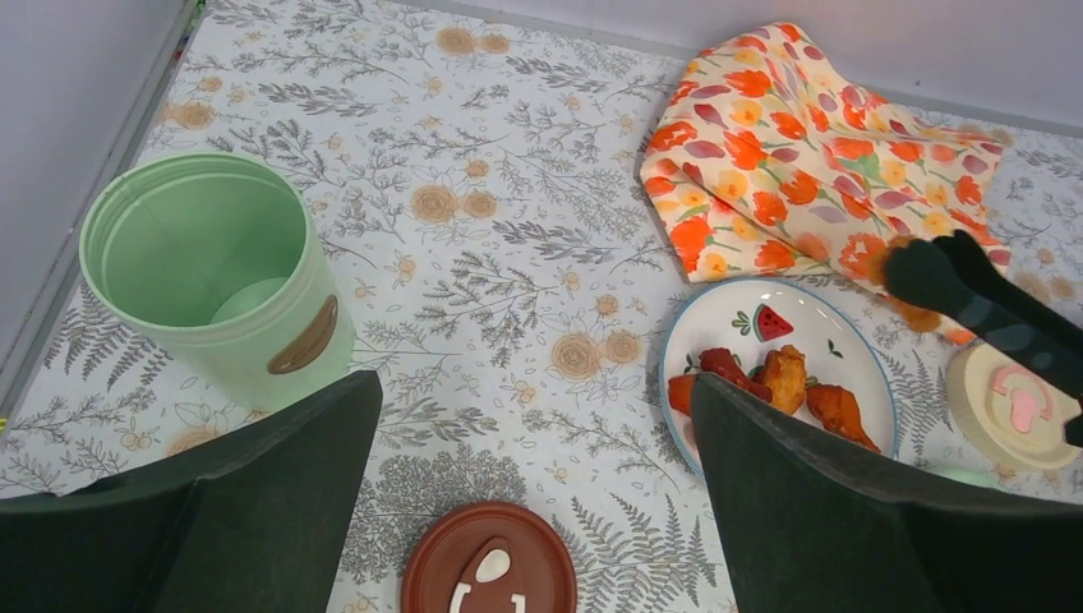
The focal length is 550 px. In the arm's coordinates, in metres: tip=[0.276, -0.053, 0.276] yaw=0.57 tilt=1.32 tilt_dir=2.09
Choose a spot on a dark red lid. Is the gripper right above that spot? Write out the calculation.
Dark red lid: pixel (491, 561)
Spot straight below the gripper: (479, 498)
Error right in the image ≈ 0.008 m
Error up in the image ≈ -0.041 m
Image right, in the arm's axes = (cos(yaw), sin(yaw)) = (cos(0.57), sin(0.57)) = (0.842, 0.540)
Image up, in the arm's axes = (-sin(yaw), cos(yaw)) = (-0.540, 0.842)
Move = error right × image right + error up × image up = 0.008 × (0.842, 0.540) + (-0.041) × (-0.540, 0.842) = (0.029, -0.030) m
Goal = tip + move = (0.276, -0.053) + (0.029, -0.030) = (0.305, -0.083) m
Distance to move = √(0.029² + (-0.030)²) = 0.042 m
Lined up (within 0.02 m)? 0.042 ≥ 0.02, so no
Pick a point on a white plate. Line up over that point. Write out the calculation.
White plate: pixel (715, 319)
Spot straight below the gripper: (479, 498)
Error right in the image ≈ 0.194 m
Error up in the image ≈ 0.147 m
Image right, in the arm's axes = (cos(yaw), sin(yaw)) = (cos(0.57), sin(0.57)) = (0.842, 0.540)
Image up, in the arm's axes = (-sin(yaw), cos(yaw)) = (-0.540, 0.842)
Move = error right × image right + error up × image up = 0.194 × (0.842, 0.540) + 0.147 × (-0.540, 0.842) = (0.084, 0.229) m
Goal = tip + move = (0.276, -0.053) + (0.084, 0.229) = (0.360, 0.176) m
Distance to move = √(0.084² + 0.229²) = 0.244 m
Lined up before the move (within 0.02 m)? 0.244 ≥ 0.02, so no
